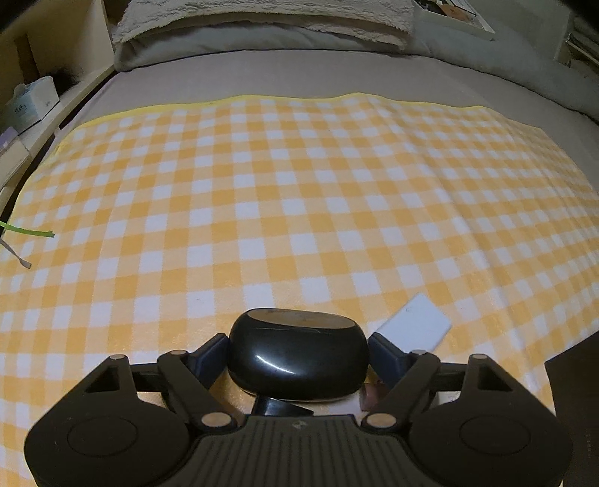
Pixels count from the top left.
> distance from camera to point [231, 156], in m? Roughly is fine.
0.26 meters
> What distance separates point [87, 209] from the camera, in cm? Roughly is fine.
21 centimeters
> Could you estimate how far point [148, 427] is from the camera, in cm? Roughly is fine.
5 centimeters
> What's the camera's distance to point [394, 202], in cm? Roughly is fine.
25 centimeters
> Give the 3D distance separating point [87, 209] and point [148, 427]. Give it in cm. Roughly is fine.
25 centimeters
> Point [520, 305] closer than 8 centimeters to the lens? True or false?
false
